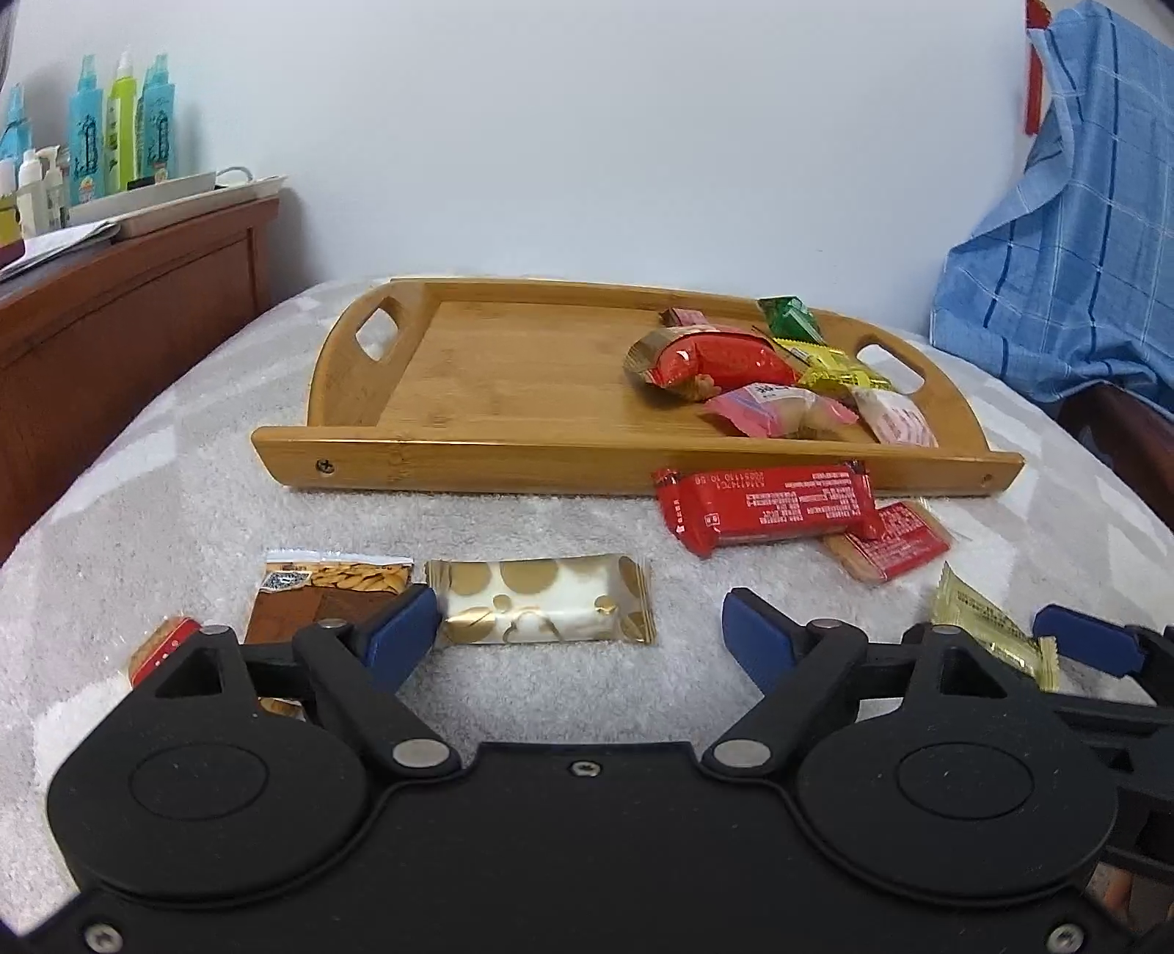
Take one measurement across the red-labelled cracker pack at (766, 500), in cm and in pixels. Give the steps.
Real span ≈ 2.8 cm
Endpoints: (765, 468), (768, 541)
Apparent span = √((768 − 765)² + (541 − 468)²) = 73 px
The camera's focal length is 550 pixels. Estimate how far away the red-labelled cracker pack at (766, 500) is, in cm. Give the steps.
Depth = focal length × real span ÷ apparent span = 550 × 2.8 ÷ 73 = 21.1 cm
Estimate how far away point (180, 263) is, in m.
0.353
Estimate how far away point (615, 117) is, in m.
0.549
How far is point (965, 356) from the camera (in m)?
0.560
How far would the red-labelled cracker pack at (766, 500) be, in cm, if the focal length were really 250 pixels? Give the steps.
Depth = focal length × real span ÷ apparent span = 250 × 2.8 ÷ 73 = 9.6 cm
